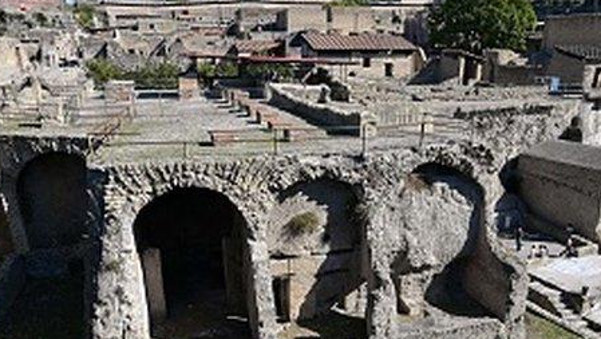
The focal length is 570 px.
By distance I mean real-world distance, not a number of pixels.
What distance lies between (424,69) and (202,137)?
26889mm

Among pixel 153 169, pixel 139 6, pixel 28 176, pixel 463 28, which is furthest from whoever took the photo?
pixel 139 6

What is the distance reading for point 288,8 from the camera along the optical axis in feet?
194

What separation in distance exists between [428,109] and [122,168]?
58.7 feet

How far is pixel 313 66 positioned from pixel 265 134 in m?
22.2

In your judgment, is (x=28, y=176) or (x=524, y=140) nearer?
(x=28, y=176)

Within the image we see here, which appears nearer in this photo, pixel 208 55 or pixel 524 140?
pixel 524 140

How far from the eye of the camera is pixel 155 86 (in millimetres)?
39925

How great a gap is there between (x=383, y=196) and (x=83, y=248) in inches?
393

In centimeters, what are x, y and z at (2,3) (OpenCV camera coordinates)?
(-3407, -1887, 6901)

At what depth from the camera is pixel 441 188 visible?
49.2 ft

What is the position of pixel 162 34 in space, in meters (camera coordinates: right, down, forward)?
(-13.74, -13.51, 59.34)

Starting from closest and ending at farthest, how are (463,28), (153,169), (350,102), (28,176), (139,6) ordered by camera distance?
1. (153,169)
2. (28,176)
3. (350,102)
4. (463,28)
5. (139,6)

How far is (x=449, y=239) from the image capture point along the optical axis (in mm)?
15375

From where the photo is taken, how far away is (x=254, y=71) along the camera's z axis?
41.0 meters

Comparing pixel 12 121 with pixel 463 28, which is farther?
pixel 463 28

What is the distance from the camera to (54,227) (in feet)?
61.5

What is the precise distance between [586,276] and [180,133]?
50.6 feet

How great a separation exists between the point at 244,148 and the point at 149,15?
6267cm

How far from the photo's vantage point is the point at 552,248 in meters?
22.4

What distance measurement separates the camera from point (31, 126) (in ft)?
62.8

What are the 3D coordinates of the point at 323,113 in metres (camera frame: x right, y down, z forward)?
(0.84, -1.90, 19.67)

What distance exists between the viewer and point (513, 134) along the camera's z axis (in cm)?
2778
